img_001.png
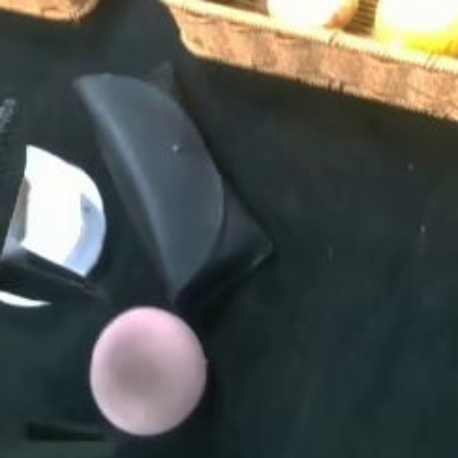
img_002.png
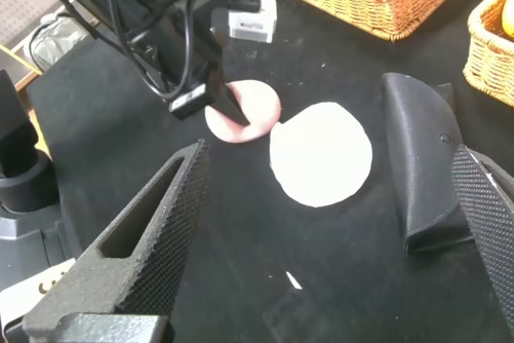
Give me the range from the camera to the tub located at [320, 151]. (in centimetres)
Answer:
Around 33.1 centimeters
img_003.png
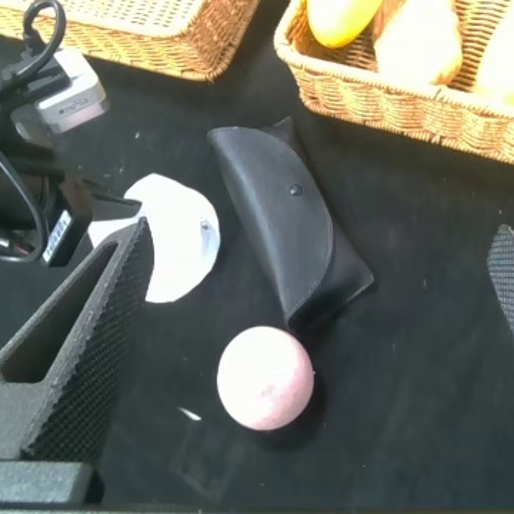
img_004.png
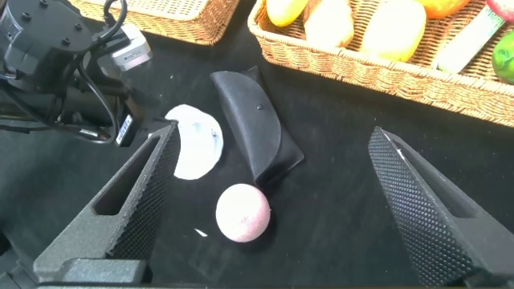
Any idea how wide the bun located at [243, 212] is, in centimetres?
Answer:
Around 6.7 centimeters
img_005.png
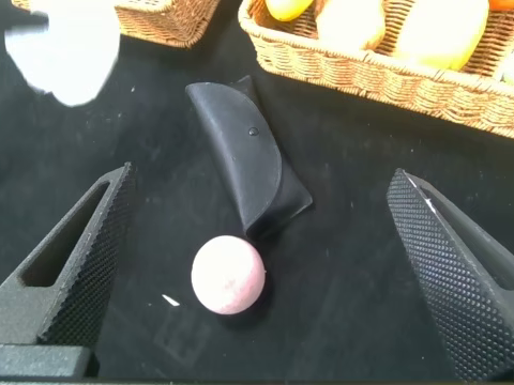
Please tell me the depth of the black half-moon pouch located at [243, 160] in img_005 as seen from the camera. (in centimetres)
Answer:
Around 32.9 centimeters
